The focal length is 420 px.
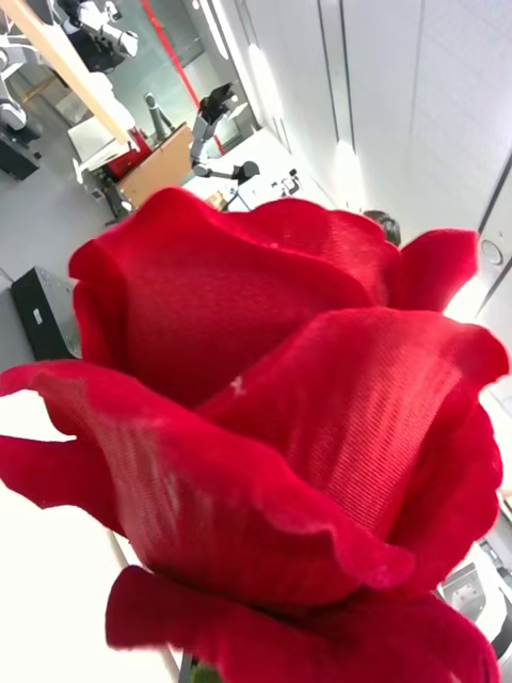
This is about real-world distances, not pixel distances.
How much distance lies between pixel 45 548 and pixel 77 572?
52 mm

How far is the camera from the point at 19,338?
6.835ft

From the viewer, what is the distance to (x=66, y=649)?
0.424 meters

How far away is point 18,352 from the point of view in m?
2.012

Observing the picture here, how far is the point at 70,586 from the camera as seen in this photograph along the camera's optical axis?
0.475m

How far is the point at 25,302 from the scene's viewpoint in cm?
220.5

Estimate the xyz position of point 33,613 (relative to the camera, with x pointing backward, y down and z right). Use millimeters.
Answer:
(-416, 274, -222)

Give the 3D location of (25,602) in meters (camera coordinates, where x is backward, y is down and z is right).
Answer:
(-0.415, 0.262, -0.229)

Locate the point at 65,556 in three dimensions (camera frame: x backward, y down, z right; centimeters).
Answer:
(-49.4, 25.6, -22.4)

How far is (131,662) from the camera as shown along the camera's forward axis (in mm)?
486

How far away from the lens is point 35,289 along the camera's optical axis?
2.207m

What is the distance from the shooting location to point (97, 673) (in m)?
0.439

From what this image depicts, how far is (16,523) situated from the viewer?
0.462 metres
